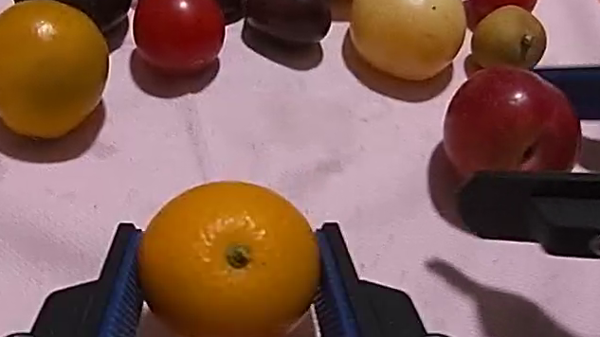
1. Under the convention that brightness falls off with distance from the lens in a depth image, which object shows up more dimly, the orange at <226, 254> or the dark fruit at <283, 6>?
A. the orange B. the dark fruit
B.
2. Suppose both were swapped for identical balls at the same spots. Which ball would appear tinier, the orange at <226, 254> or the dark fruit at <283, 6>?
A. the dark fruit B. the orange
A.
